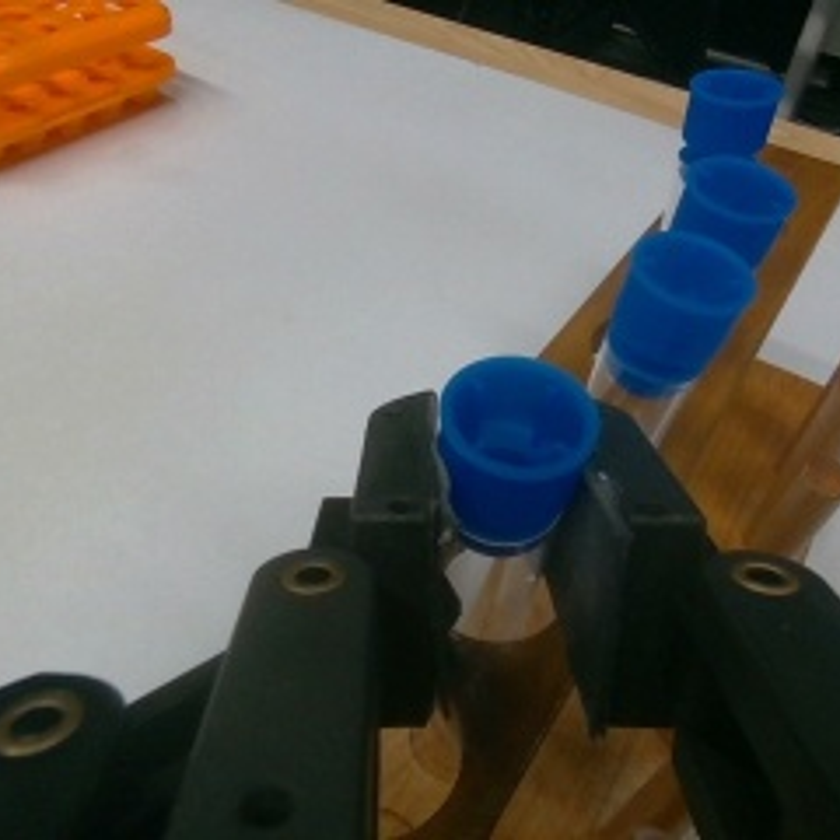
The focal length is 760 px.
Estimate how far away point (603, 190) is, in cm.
35.4
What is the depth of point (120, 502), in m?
0.223
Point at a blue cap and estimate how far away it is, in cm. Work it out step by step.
Pixel: (519, 414)
Edge pixels: (519, 358), (519, 547)
Size in the image = 547 - 358 = 189 px
Real size ≈ 2.2 cm
Distance from the camera = focal length × real size / size in the image = 760 × 2.2 / 189 = 8.8 cm
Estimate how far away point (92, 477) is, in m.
0.229
